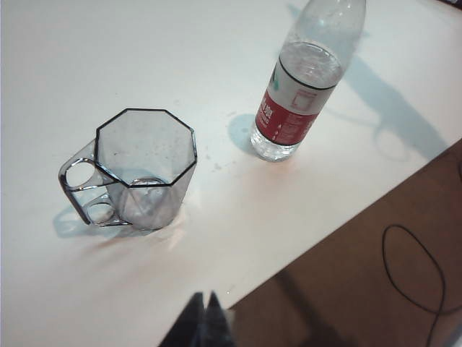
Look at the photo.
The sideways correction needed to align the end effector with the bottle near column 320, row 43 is 7.8 centimeters right.
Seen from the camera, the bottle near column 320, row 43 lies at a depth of 28.1 centimeters.
